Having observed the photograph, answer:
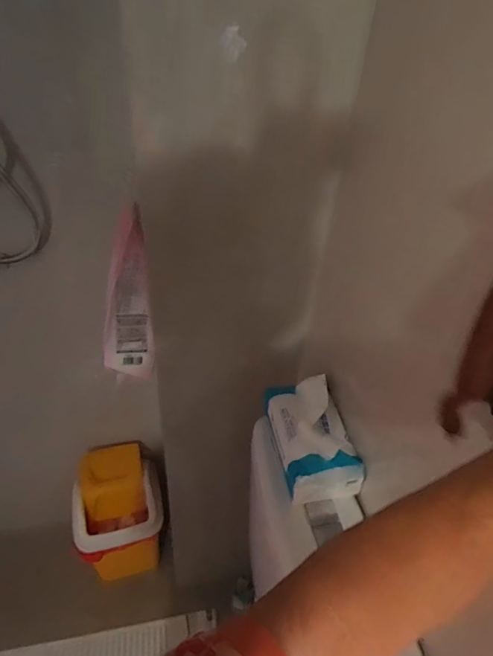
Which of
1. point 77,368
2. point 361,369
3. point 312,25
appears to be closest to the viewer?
point 312,25

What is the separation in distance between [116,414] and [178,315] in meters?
1.170

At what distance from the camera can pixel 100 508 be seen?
41.63 inches

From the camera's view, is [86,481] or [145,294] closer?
[145,294]

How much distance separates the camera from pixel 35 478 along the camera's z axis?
150.2 centimetres

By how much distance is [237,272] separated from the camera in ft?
2.520

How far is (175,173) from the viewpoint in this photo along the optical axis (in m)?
0.579

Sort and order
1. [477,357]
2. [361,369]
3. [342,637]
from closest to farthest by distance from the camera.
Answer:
[342,637] → [477,357] → [361,369]

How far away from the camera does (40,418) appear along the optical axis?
55.07 inches

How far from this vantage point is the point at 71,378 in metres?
1.419

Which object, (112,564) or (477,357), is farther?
(112,564)

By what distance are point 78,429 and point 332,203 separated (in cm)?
140.8

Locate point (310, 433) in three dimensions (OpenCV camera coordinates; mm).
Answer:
(81, 135, 534)

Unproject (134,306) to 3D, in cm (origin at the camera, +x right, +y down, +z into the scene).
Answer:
(-17.7, -3.3, 66.0)

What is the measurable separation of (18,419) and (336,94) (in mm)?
1331

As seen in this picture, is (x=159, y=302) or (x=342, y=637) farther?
(x=159, y=302)

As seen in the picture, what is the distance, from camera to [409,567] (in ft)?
0.738

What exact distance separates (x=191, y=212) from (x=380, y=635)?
563 mm

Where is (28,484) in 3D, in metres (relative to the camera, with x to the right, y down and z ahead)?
(-0.773, 0.556, 1.484)

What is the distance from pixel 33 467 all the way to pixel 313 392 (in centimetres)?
129.7

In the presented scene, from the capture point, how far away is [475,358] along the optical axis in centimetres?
26.1

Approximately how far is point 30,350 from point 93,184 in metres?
0.551

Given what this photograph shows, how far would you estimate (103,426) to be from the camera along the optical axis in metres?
1.709
